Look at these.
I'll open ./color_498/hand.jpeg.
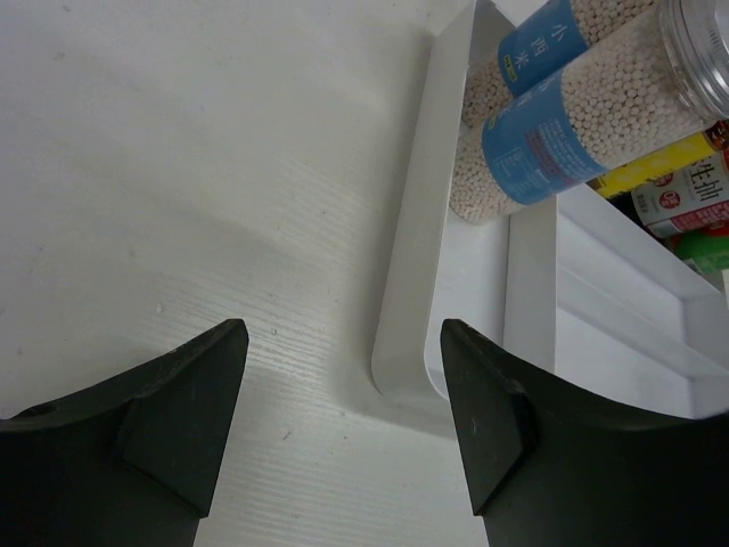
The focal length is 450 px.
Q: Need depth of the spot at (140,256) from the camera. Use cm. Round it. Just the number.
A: 18
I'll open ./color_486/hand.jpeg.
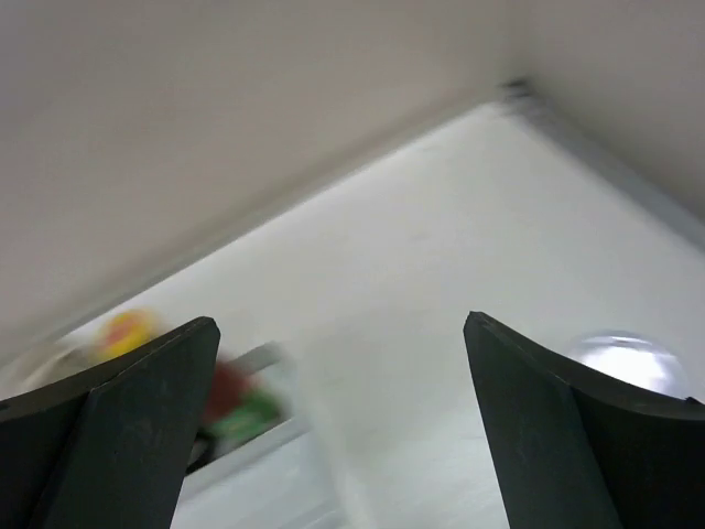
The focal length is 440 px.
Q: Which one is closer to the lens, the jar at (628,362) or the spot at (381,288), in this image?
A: jar at (628,362)
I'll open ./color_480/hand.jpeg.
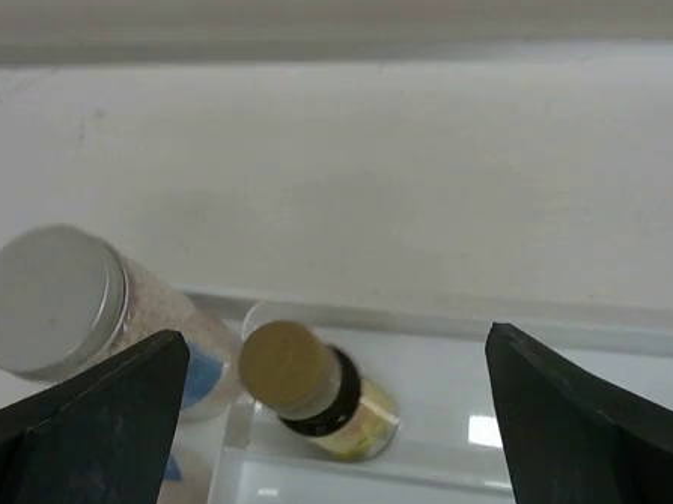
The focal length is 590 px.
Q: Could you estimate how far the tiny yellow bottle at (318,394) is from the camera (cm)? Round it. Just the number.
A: 19
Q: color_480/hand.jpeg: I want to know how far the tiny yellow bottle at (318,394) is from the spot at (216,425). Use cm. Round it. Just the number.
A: 17
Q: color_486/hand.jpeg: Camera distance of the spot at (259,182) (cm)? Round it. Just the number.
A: 54
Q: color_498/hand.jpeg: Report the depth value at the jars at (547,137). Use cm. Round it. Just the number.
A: 22
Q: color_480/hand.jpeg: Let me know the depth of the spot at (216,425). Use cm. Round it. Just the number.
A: 33
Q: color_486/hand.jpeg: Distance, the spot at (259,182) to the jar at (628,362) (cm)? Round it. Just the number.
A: 43
